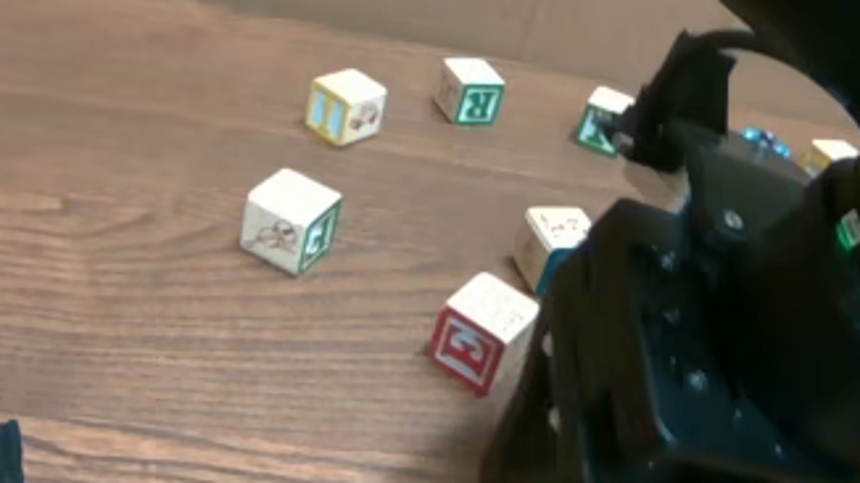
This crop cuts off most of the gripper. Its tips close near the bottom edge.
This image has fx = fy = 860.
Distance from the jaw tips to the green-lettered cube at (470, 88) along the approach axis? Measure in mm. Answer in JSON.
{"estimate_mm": 409}
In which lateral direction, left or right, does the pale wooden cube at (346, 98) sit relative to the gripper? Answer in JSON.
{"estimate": "left"}
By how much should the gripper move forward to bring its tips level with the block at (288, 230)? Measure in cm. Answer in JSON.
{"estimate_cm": 24.0}
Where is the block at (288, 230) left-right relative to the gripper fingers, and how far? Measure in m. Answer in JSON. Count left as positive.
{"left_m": 0.051}
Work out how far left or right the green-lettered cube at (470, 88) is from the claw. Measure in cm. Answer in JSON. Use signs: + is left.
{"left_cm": -3.5}
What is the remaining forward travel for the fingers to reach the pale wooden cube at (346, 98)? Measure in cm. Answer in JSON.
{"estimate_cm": 35.5}
